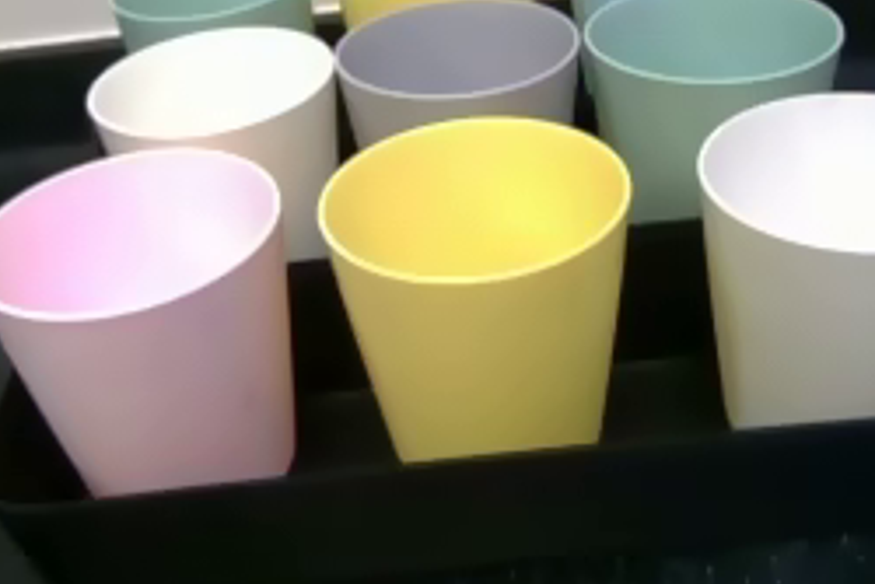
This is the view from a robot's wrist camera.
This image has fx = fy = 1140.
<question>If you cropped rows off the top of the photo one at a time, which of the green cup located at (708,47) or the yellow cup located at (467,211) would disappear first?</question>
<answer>the green cup</answer>
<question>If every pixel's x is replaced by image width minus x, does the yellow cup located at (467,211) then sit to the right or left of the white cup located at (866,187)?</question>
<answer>right</answer>
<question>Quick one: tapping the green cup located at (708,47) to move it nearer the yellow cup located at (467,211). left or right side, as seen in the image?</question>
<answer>right</answer>
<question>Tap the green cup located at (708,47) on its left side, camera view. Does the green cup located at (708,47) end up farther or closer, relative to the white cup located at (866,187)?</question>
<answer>closer</answer>
